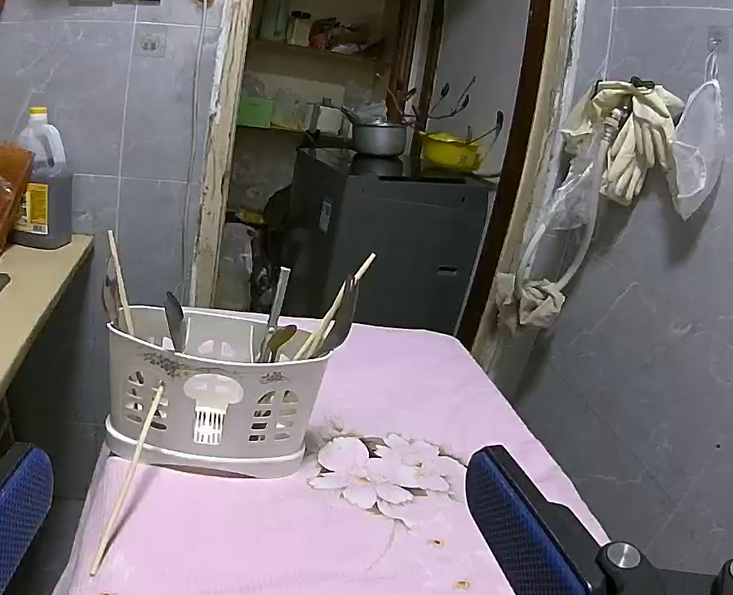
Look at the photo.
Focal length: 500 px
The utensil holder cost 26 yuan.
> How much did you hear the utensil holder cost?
26 yuan
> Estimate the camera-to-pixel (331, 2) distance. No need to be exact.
7 feet
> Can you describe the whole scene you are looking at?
A table with a pink floral cloth holds a pale utensil caddy with spoons and chopsticks, and one chopstick leans against its front. Behind it, a doorway shows a dark appliance with a metal pot and a bowl on top, next to cluttered shelves. Gloves hang on the grey tiled wall to the right, and a jug with a yellow cap stands on a counter to the left.
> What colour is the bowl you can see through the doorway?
Yellow
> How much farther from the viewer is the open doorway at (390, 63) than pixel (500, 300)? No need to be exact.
3 feet
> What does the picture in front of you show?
It shows a utensil holder on a cloth-covered table in a grey-tiled room, with an open doorway behind it.
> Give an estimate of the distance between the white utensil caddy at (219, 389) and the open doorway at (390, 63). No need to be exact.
7 feet
